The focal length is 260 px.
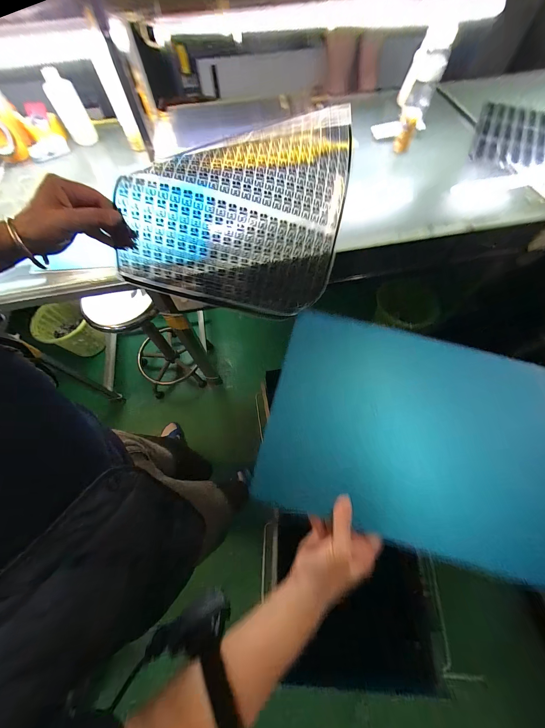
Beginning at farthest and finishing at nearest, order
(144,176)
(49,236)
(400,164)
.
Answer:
(400,164)
(144,176)
(49,236)

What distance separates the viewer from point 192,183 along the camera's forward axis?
0.353m

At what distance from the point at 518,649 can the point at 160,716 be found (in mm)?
1203

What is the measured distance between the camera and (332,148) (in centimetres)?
39.2

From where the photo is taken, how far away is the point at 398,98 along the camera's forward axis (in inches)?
33.30

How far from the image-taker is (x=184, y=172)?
0.360 m

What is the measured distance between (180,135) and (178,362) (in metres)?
0.967

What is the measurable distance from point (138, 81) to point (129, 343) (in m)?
1.122

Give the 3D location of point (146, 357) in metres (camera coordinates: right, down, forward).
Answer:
(-0.687, -0.033, 1.423)

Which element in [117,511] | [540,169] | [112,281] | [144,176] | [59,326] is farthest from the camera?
[59,326]

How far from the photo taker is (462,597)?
1.017m

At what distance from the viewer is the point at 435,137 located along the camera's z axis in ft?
2.927

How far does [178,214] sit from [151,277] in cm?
9.9

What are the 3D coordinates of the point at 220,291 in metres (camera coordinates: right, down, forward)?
(-0.080, -0.112, 0.408)

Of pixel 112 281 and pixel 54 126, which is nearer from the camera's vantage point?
pixel 112 281

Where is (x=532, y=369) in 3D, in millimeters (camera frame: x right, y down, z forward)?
(414, 9, 417)

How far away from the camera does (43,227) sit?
31.1 cm

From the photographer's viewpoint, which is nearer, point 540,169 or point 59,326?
point 540,169

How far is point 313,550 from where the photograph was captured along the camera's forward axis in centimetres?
32.2

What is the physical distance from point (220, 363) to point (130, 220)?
3.714 ft

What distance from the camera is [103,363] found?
1.539 m

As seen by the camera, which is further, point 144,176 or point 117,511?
point 144,176

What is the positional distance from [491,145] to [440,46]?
0.315 metres
